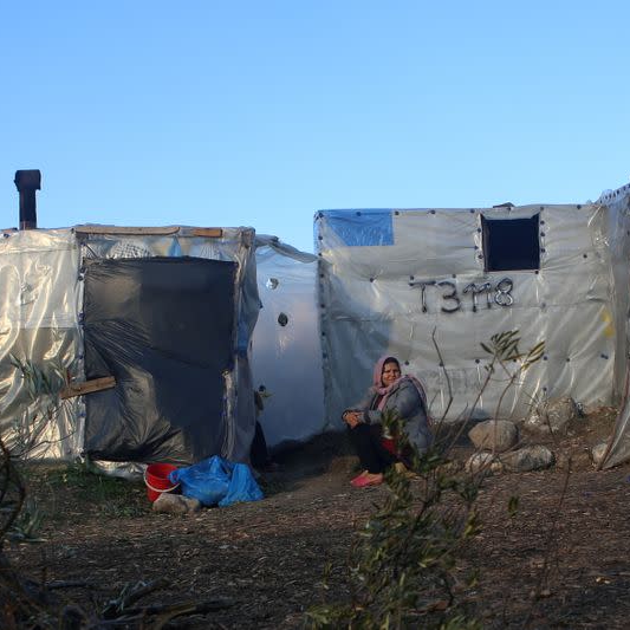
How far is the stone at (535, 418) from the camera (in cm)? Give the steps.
Opposite edges: (543, 404), (543, 433)
True span ≈ 27.6 cm
Span in pixels = 433 − 404 = 29 px
Focal length ≈ 1050 px
Distance = focal length × true span ÷ span in pixels = 1050 × 27.6 ÷ 29 = 999.3 cm
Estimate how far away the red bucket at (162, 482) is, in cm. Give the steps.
Opposite edges: (152, 463), (152, 503)
True span ≈ 30.1 cm
Span in pixels = 503 − 463 = 40 px
Distance = focal length × true span ÷ span in pixels = 1050 × 30.1 ÷ 40 = 790.1 cm
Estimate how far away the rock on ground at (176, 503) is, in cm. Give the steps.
Opposite edges: (153, 502), (200, 506)
True span ≈ 35.2 cm
Span in pixels = √((200 − 153)² + (506 − 502)²) = 47 px
Distance = focal length × true span ÷ span in pixels = 1050 × 35.2 ÷ 47 = 786.4 cm
